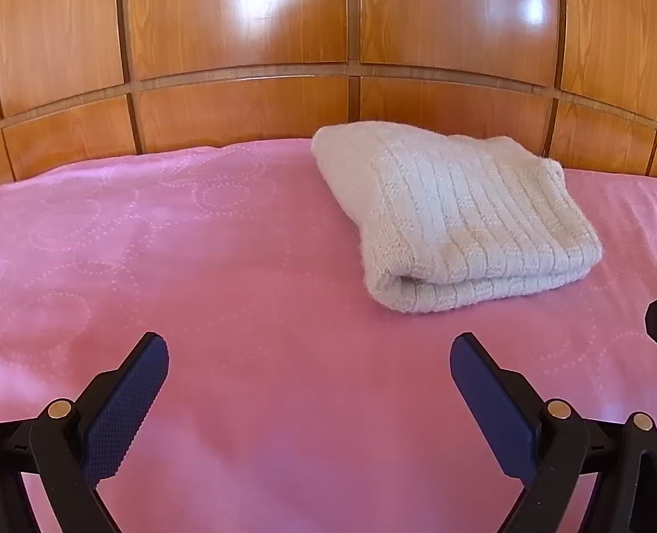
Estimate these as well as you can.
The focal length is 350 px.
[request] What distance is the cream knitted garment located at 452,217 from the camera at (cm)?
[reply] 26.5cm.
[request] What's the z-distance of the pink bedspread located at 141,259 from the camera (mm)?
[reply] 302mm.
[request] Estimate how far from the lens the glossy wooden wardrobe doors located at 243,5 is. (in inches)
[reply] 16.4in.
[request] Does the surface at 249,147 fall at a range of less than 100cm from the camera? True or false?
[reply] True.
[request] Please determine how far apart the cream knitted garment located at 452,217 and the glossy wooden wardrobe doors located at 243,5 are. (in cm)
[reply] 45.3cm.
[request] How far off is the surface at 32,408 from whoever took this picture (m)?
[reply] 0.154m.
